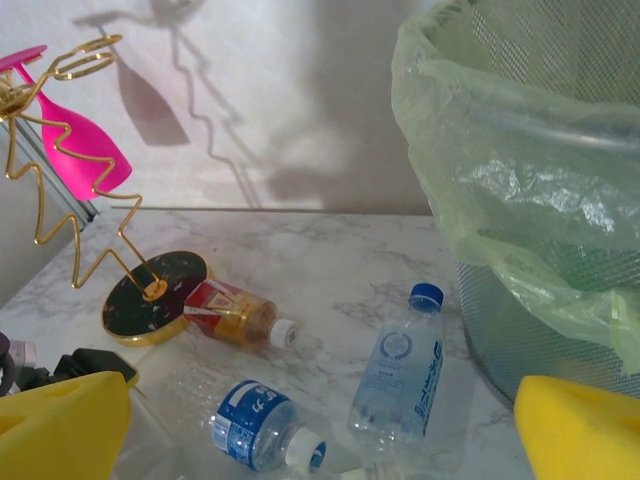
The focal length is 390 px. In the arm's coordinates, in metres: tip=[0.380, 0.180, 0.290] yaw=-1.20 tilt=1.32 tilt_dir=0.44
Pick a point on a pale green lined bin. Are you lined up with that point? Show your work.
Pale green lined bin: pixel (520, 200)
Going straight down, the gripper lands: below the image
Gap right in the image ≈ 0.072 m
Gap up in the image ≈ 0.072 m
Image right, in the arm's axes = (cos(yaw), sin(yaw)) = (cos(-1.20), sin(-1.20)) = (0.362, -0.932)
Image up, in the arm's axes = (-sin(yaw), cos(yaw)) = (0.932, 0.362)
Move = gap right × image right + gap up × image up = 0.072 × (0.362, -0.932) + 0.072 × (0.932, 0.362) = (0.093, -0.041) m
Target = tip + move = (0.380, 0.180) + (0.093, -0.041) = (0.473, 0.139) m
Length of the move = √(0.093² + (-0.041)²) = 0.102 m
Lined up (within 0.02 m)? 0.102 ≥ 0.02, so no
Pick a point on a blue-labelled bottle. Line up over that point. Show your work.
Blue-labelled bottle: pixel (255, 425)
Going straight down, the gripper lands: below the image
Gap right in the image ≈ -0.106 m
Gap up in the image ≈ 0.099 m
Image right, in the arm's axes = (cos(yaw), sin(yaw)) = (cos(-1.20), sin(-1.20)) = (0.362, -0.932)
Image up, in the arm's axes = (-sin(yaw), cos(yaw)) = (0.932, 0.362)
Move = gap right × image right + gap up × image up = -0.106 × (0.362, -0.932) + 0.099 × (0.932, 0.362) = (0.054, 0.135) m
Target = tip + move = (0.380, 0.180) + (0.054, 0.135) = (0.434, 0.315) m
Length of the move = √(0.054² + 0.135²) = 0.145 m
Lined up before moving (within 0.02 m)? 0.145 ≥ 0.02, so no
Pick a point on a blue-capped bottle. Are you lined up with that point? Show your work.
Blue-capped bottle: pixel (400, 365)
Going straight down, the gripper lands: below the image
Gap right in the image ≈ 0.014 m
Gap up in the image ≈ 0.138 m
Image right, in the arm's axes = (cos(yaw), sin(yaw)) = (cos(-1.20), sin(-1.20)) = (0.362, -0.932)
Image up, in the arm's axes = (-sin(yaw), cos(yaw)) = (0.932, 0.362)
Move = gap right × image right + gap up × image up = 0.014 × (0.362, -0.932) + 0.138 × (0.932, 0.362) = (0.134, 0.037) m
Target = tip + move = (0.380, 0.180) + (0.134, 0.037) = (0.514, 0.217) m
Length of the move = √(0.134² + 0.037²) = 0.139 m
Lined up (within 0.02 m)? 0.139 ≥ 0.02, so no
